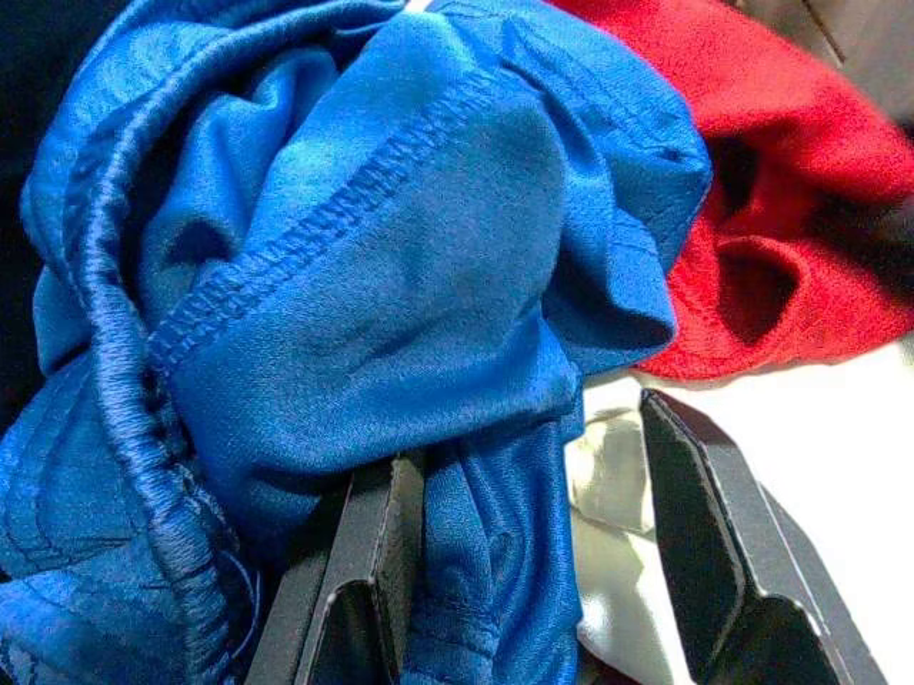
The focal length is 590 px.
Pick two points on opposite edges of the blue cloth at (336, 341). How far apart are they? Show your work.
Real span ≈ 11.1 cm
Opposite edges: (39, 340), (665, 343)
Span in pixels = √((665 - 39)² + (343 - 340)²) = 626 px
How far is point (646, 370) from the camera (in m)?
0.131
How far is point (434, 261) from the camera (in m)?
0.076
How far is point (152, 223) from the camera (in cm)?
7.9
